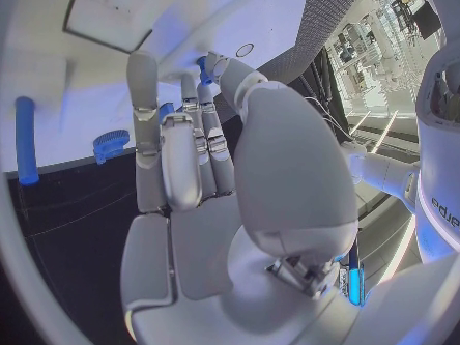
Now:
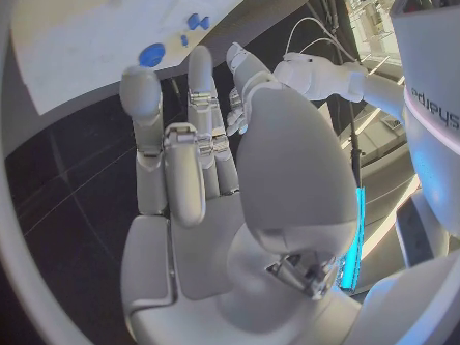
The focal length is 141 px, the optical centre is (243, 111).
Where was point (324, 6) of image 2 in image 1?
[318, 80]
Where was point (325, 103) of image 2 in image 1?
hidden
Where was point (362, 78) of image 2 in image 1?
[361, 160]
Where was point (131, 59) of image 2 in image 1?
[83, 143]
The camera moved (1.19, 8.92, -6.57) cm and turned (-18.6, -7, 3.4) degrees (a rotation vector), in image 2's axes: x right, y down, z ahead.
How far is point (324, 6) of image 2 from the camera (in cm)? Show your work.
Same point in image 1: (318, 80)
Lens distortion: too large to triangulate
Depth by eye ~ 59.9 cm
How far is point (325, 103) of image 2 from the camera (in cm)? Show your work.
Same point in image 1: hidden, so can't triangulate
Depth by eye ~ 109.7 cm
